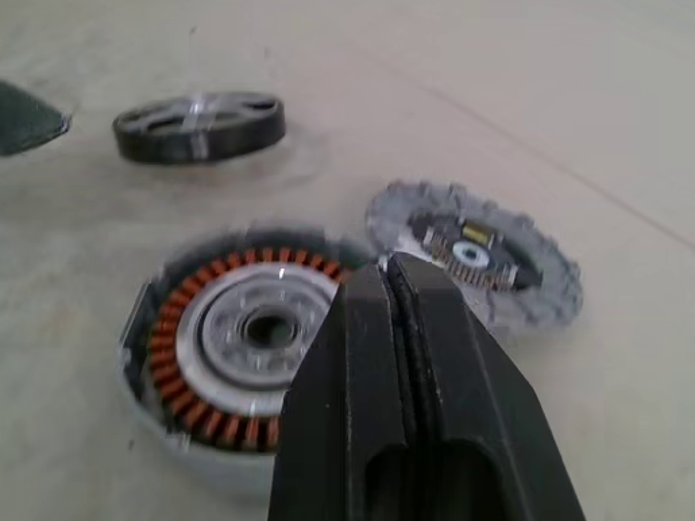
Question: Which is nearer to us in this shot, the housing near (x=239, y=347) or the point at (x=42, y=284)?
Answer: The housing near (x=239, y=347).

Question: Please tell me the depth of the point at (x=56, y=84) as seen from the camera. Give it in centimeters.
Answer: 32.4 centimeters.

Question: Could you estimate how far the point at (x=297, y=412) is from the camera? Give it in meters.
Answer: 0.063 meters.

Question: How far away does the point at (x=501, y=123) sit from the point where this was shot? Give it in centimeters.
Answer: 30.3 centimeters.

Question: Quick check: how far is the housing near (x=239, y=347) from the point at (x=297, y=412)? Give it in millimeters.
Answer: 112 millimeters.

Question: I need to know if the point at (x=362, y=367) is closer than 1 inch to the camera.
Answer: No.

